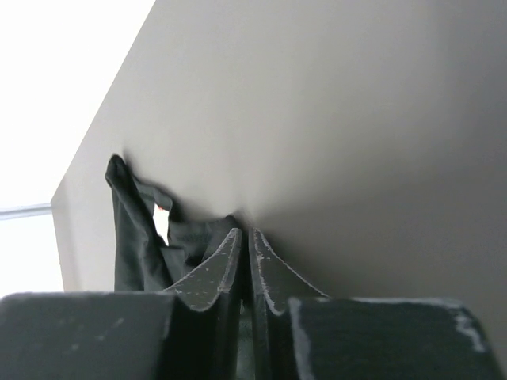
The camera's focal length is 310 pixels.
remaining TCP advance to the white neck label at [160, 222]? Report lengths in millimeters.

56 mm.

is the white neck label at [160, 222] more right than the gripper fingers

No.

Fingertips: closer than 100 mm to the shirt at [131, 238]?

No.

